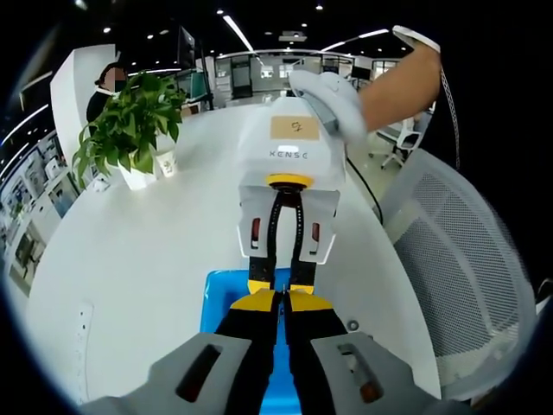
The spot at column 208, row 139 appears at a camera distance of 71.9 centimetres.
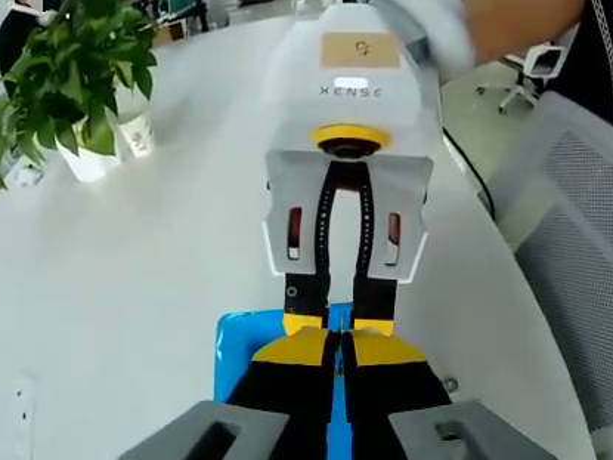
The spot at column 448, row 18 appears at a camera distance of 8.3 centimetres.
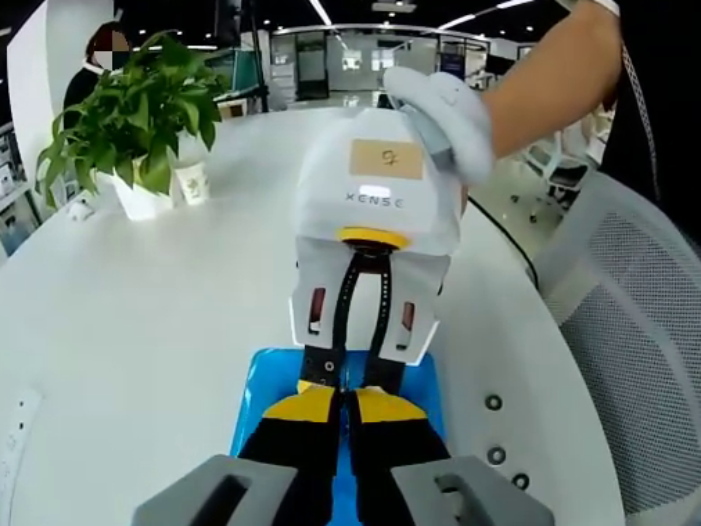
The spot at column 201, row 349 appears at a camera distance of 24.6 centimetres.
